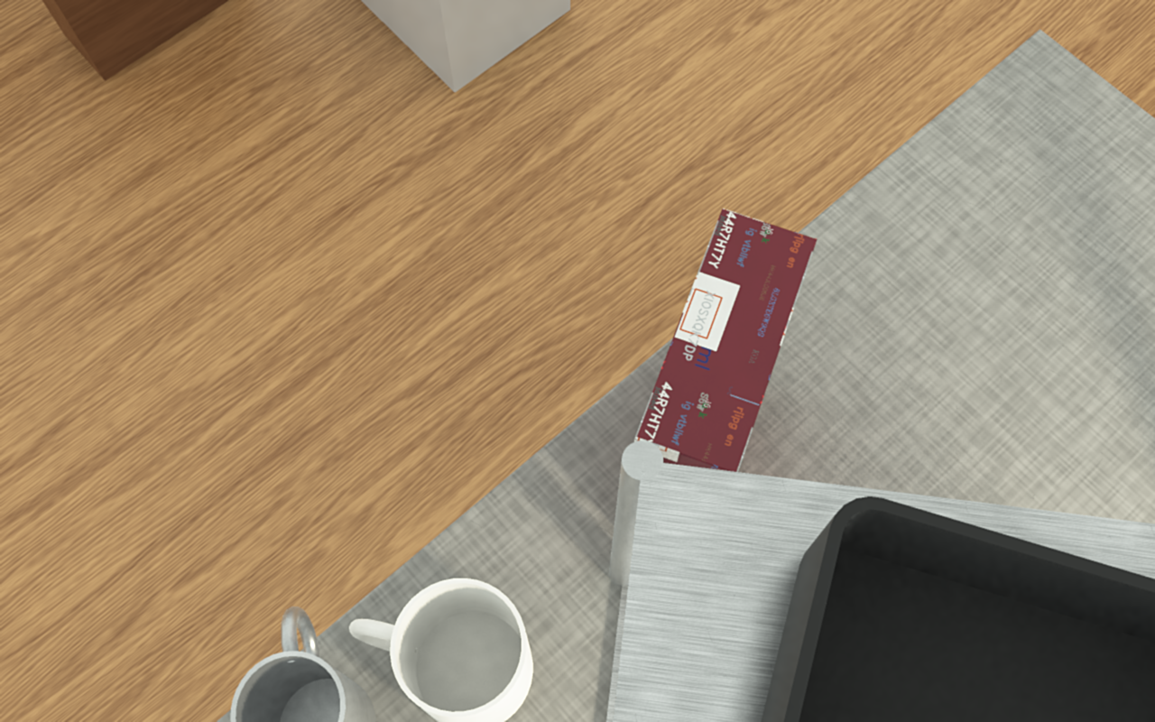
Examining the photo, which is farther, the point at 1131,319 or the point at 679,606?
the point at 1131,319

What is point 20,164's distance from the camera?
6.265ft

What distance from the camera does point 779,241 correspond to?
26.97 inches

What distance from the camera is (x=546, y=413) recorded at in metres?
1.741

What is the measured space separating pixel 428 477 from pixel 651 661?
1.185m

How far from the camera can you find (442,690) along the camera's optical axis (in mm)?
795

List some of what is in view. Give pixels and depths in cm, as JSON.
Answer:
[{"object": "mug", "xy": [457, 652], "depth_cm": 80.5}]

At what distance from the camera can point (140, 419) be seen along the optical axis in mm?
1738

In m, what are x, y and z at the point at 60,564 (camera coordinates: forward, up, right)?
(1.653, -0.293, -0.743)

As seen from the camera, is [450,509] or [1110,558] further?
[450,509]

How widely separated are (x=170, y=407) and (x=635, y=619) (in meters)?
1.356

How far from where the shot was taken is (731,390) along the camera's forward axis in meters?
0.649

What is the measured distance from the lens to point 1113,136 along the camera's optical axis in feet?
3.190

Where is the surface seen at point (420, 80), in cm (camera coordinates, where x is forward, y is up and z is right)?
(197.3, 48.1, -26.9)

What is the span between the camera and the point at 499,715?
0.750 metres

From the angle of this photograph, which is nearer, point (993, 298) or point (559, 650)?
point (559, 650)

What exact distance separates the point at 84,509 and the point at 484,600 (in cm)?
113.0

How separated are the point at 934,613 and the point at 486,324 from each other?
1297 mm
